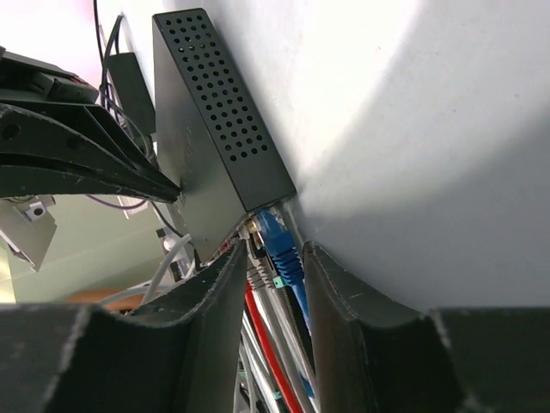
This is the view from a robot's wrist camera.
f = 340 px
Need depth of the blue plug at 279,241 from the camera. roughly 6.1 inches
